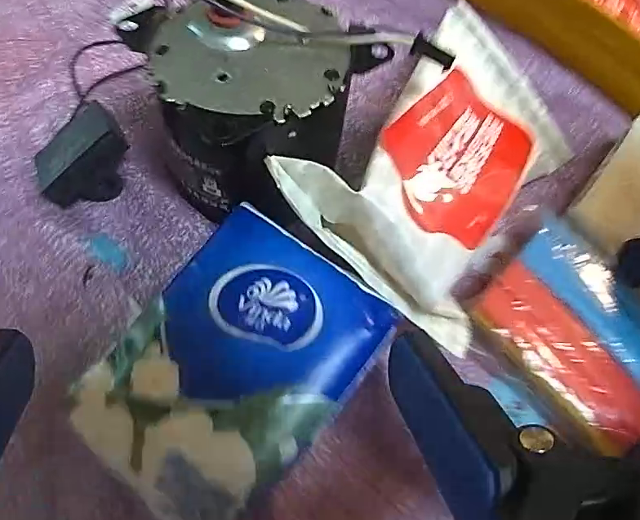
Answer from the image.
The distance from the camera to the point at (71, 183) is 0.147 meters.
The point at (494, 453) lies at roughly 0.077 meters from the camera.
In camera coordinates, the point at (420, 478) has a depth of 0.131 meters.
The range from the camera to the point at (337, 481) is 0.129 meters.
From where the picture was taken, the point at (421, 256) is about 0.119 meters away.
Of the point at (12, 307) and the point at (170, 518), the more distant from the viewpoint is the point at (12, 307).
